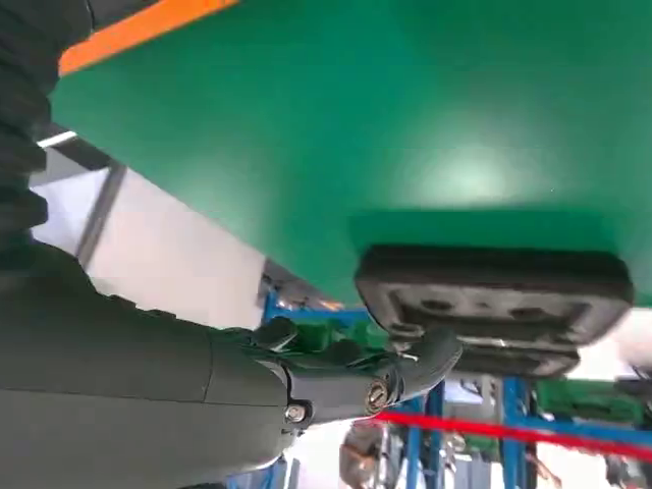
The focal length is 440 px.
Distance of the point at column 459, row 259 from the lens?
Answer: approximately 45.2 cm
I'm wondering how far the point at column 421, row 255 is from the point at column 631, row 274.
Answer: approximately 20.8 cm
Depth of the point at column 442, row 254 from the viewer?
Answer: approximately 45.9 cm
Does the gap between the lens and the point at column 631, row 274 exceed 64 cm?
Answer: no
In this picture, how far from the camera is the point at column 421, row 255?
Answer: approximately 46.7 cm
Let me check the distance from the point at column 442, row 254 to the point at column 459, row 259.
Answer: approximately 1.9 cm
